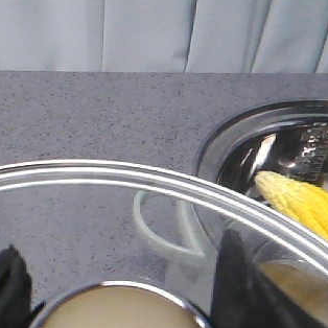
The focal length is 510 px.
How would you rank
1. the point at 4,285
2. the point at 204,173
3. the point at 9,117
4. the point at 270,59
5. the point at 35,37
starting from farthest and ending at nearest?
the point at 270,59
the point at 35,37
the point at 9,117
the point at 204,173
the point at 4,285

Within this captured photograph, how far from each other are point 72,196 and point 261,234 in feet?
1.095

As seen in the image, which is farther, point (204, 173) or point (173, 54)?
point (173, 54)

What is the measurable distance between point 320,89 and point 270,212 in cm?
56.8

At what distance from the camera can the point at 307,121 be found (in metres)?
0.412

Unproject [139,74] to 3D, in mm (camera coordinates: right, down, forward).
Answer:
(-34, -123, 710)

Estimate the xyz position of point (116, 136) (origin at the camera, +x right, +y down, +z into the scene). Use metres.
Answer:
(-0.055, -0.032, 0.590)

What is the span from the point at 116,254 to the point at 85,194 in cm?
8.4

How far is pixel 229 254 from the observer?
12.0cm

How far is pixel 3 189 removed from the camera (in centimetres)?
19.9

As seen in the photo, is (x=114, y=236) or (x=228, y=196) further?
(x=114, y=236)

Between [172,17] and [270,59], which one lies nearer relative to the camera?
[172,17]

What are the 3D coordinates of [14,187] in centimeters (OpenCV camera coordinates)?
(-6.0, 0.9, 20.1)

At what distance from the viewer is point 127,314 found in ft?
0.335

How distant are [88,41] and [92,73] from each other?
47 mm

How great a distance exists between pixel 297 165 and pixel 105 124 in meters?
0.257

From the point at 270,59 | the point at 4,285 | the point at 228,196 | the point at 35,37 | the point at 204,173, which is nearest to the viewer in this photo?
the point at 4,285

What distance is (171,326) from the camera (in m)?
0.102

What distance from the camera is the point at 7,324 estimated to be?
9.9 centimetres

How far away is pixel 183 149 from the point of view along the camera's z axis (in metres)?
0.580

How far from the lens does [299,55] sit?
74.2cm

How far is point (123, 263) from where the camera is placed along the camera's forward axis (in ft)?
1.437
